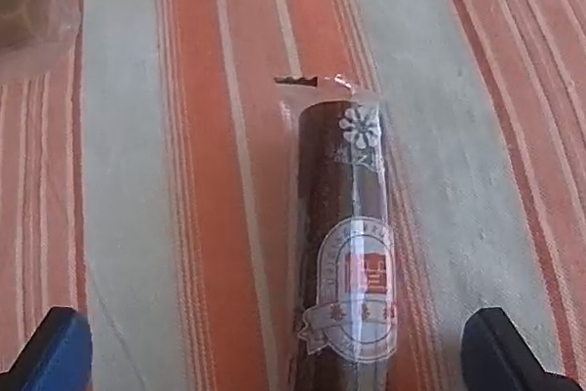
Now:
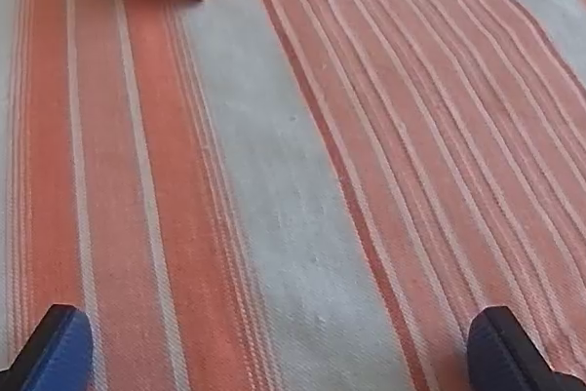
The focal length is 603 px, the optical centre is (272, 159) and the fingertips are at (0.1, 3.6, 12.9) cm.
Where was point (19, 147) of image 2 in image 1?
[175, 103]
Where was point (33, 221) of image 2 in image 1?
[196, 185]
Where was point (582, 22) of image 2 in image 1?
out of view
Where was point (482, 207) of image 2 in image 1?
out of view
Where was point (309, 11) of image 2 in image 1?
out of view
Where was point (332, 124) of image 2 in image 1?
[501, 80]
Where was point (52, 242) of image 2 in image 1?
[217, 207]
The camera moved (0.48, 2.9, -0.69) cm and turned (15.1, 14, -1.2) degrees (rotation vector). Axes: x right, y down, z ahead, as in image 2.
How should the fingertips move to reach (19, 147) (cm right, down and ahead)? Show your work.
Match in image 1: (175, 103)
Lens distortion: significant, but it mostly cancels in the depth
Corrected for the turn = (175, 103) rotated by (-15.1, -14, 1.2) degrees = (11, 262)
Shift in y = 262 − 147 = 115 px
Pixels from centre = 262 − 159 = 103 px
Depth = (focal length × move down − pixels from centre × move ahead) ÷ shift = (603 × 2.9 − 103 × (-0.69)) ÷ 115 = (1748.7 − (-71.07)) ÷ 115 = 1819.77 ÷ 115 = 15.8 cm
Right of the camera ≈ -7.1 cm
Down from the camera ≈ -0.3 cm
Offset = (right, down, depth) − fingertips = (-7.1, -0.3, 15.8) − (0.1, 3.6, 12.9) = (-7.2, -3.9, 2.9) cm
If I closed now, would that point be between the fingertips? no
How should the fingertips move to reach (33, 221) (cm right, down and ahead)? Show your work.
Match in image 1: (196, 185)
Lens distortion: significant, but it mostly cancels in the depth
Corrected for the turn = (196, 185) rotated by (-15.1, -14, 1.2) degrees = (27, 355)
Shift in y = 355 − 221 = 134 px
Pixels from centre = 355 − 159 = 196 px
Depth = (focal length × move down − pixels from centre × move ahead) ÷ shift = (603 × 2.9 − 196 × (-0.69)) ÷ 134 = (1748.7 − (-135.24)) ÷ 134 = 1883.94 ÷ 134 = 14.1 cm
Right of the camera ≈ -5.9 cm
Down from the camera ≈ 1.5 cm
Offset = (right, down, depth) − fingertips = (-5.9, 1.5, 14.1) − (0.1, 3.6, 12.9) = (-6.0, -2.1, 1.2) cm
If I closed now, would that point be between the fingertips? no
